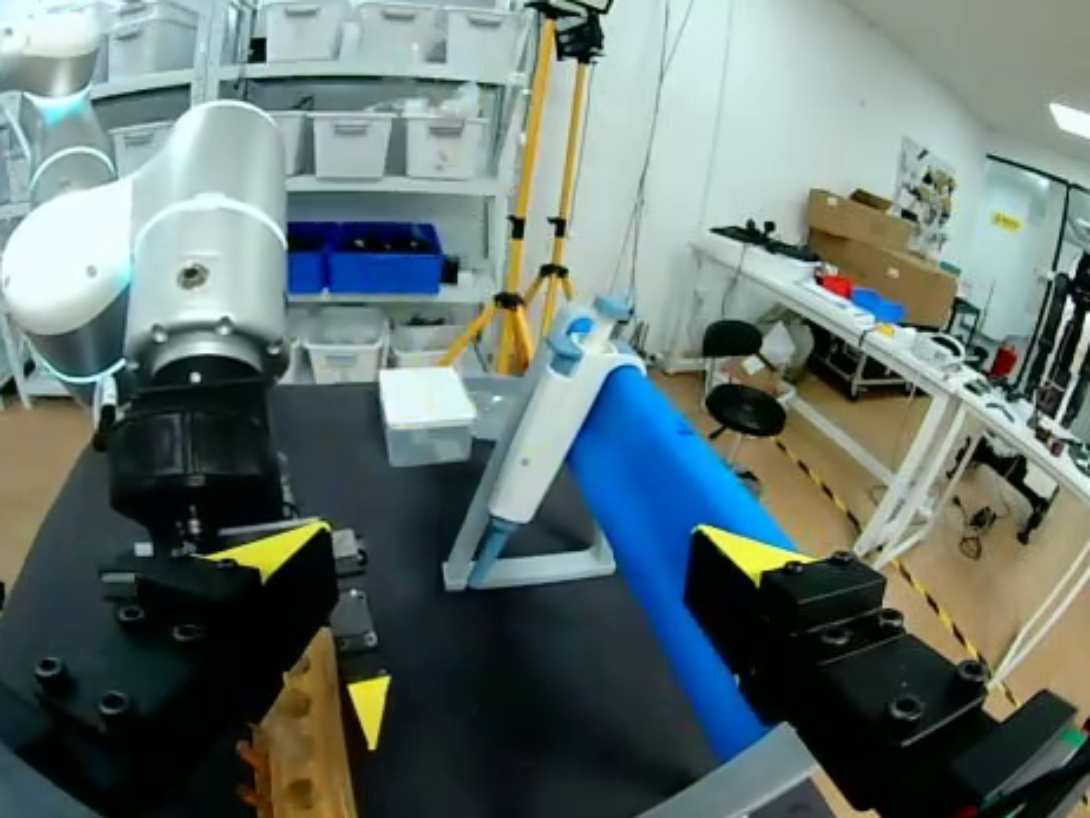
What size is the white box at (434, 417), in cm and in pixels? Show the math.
True span ≈ 10.7 cm
Endpoints: (383, 417), (475, 417)
Apparent span = 475 - 383 = 92 px
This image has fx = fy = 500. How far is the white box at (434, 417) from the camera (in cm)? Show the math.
Depth = focal length * true span / apparent span = 500 * 10.7 / 92 = 58.2 cm
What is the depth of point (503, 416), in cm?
65.7
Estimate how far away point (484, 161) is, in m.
2.053
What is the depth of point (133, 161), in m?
1.346
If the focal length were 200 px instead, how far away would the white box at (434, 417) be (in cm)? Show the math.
Depth = focal length * true span / apparent span = 200 * 10.7 / 92 = 23.3 cm
